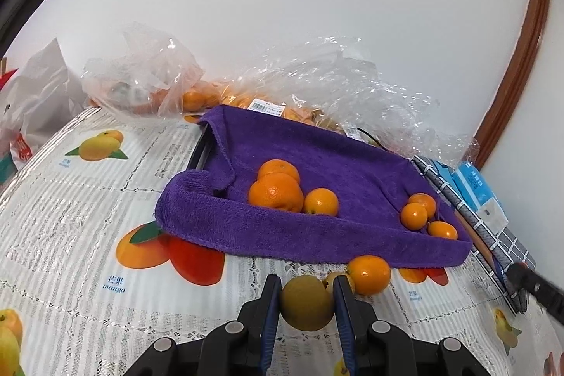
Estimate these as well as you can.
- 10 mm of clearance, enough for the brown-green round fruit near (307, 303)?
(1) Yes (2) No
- 2
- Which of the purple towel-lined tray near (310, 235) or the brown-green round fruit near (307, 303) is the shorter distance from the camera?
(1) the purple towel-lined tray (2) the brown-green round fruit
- 2
